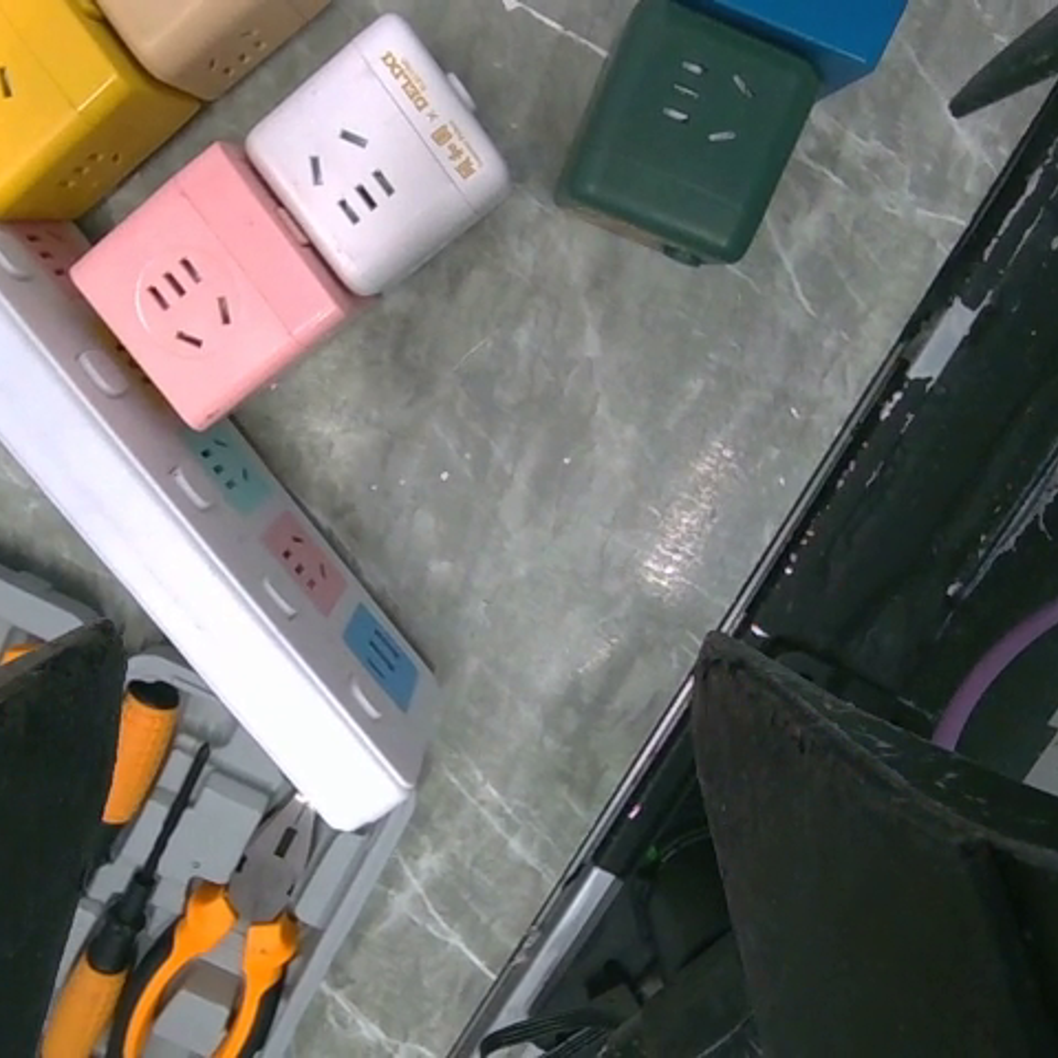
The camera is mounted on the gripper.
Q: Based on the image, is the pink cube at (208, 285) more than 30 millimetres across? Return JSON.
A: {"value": true}
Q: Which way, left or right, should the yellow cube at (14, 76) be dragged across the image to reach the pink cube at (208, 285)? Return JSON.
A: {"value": "right"}
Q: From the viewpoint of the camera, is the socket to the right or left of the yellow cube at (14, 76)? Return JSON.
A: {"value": "right"}
